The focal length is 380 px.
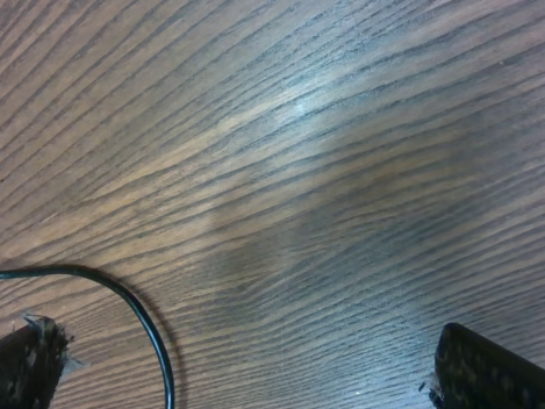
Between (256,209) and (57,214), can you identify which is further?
(57,214)

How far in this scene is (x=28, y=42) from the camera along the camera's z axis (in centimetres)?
18.3

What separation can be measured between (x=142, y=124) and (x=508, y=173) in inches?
6.24

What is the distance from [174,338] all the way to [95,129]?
115 millimetres

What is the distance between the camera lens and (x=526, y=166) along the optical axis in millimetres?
147

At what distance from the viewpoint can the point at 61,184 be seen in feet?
0.638

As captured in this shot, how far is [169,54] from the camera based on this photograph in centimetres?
16.8

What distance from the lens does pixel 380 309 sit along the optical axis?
0.558 feet

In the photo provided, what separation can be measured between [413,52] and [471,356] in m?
0.113

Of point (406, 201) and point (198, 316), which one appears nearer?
point (406, 201)

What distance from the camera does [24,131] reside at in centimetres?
19.3

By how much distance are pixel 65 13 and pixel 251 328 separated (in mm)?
178

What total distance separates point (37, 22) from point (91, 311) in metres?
0.153

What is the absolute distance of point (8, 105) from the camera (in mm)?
192

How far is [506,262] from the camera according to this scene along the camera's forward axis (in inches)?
6.10

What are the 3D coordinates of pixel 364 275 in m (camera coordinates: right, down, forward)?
(0.040, 0.032, 0.169)

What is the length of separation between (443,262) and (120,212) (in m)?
0.154

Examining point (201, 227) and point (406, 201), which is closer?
point (406, 201)

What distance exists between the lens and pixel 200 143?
6.82 inches

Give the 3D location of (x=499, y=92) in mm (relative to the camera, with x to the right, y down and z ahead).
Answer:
(85, -42, 144)

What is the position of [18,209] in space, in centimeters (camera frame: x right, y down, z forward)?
(-14.3, 0.3, 20.4)
